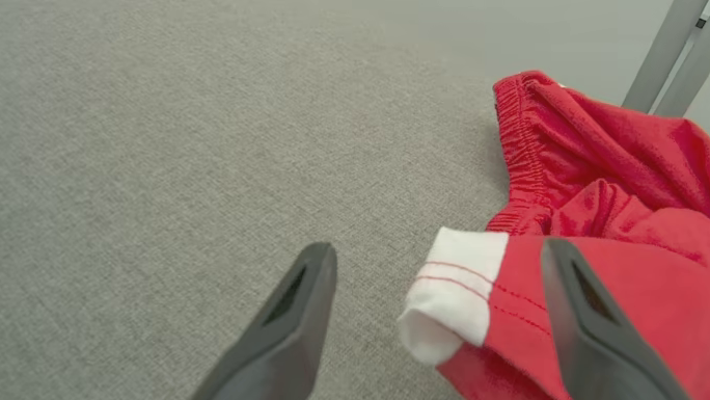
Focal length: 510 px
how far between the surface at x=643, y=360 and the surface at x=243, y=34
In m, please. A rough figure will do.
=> About 0.37 metres.
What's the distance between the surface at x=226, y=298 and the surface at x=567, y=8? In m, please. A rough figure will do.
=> About 0.64 metres.
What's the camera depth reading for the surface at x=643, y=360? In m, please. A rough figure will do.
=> About 0.07 metres.
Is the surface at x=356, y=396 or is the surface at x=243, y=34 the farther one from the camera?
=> The surface at x=243, y=34.
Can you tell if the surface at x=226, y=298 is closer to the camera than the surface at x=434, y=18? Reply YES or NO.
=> YES.
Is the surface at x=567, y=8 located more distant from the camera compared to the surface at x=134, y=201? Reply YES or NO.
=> YES.
